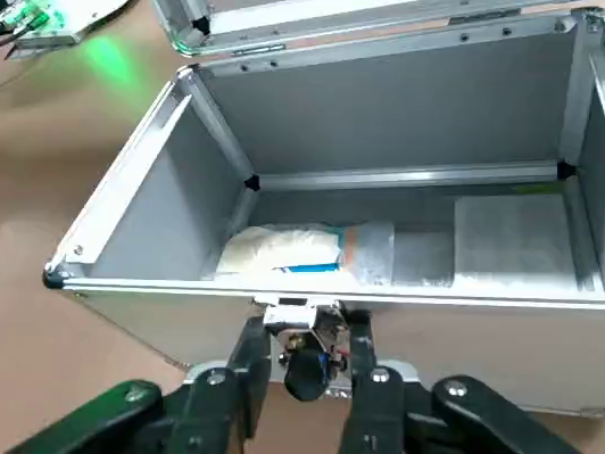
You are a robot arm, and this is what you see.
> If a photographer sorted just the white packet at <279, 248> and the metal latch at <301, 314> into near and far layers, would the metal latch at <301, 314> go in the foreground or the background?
the foreground
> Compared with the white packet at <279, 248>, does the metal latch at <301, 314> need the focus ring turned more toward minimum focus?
yes
